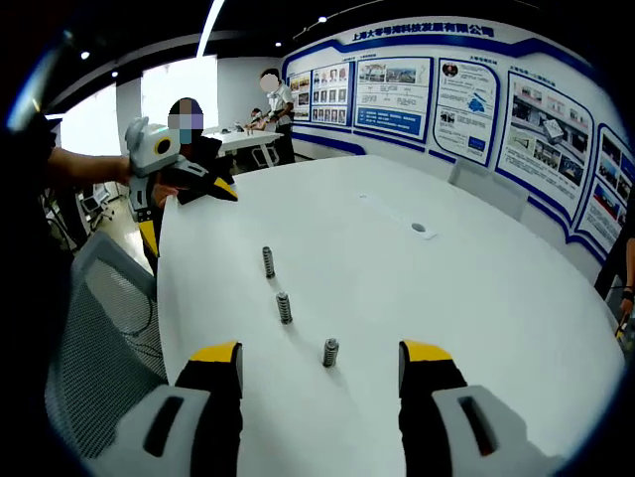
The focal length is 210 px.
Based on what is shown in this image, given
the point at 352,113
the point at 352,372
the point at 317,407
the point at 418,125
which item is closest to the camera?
the point at 317,407

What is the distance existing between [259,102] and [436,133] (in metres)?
3.855

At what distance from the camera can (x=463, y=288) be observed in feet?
1.088

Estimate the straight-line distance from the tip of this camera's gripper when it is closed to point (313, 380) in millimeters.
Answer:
132

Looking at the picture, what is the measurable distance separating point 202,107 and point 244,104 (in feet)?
3.090

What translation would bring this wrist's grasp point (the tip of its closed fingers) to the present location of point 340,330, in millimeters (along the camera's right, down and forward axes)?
(23, 55, 146)

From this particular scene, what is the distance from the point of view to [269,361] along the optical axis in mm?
230

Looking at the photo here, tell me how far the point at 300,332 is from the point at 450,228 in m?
0.499

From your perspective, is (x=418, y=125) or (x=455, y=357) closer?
(x=455, y=357)

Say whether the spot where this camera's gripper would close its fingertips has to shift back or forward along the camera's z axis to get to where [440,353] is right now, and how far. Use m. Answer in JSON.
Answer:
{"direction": "back", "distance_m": 0.046}

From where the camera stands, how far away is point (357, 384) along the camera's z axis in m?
0.208

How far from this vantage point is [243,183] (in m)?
0.736

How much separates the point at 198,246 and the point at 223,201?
9.59 inches

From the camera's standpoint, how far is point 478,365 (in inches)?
8.01

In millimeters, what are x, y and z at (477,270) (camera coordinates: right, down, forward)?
(351, 56, 372)

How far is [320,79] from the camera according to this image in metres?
2.810

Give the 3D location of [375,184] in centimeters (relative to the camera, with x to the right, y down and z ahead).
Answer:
(20.6, -23.3, 75.3)

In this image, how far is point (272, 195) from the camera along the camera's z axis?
0.637 metres

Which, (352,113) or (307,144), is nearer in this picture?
(352,113)

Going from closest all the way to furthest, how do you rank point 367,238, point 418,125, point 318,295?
1. point 318,295
2. point 367,238
3. point 418,125

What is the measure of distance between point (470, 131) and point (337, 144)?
2.201 metres

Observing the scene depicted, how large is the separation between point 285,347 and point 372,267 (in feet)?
0.700

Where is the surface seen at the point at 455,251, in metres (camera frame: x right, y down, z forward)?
(0.321, 0.015, 0.425)

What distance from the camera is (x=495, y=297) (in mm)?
305

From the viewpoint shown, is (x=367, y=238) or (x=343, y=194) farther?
(x=343, y=194)

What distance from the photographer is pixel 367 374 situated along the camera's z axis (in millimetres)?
219

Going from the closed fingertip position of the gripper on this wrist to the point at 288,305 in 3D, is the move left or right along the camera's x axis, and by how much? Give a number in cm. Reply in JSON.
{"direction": "left", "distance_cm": 4.7}
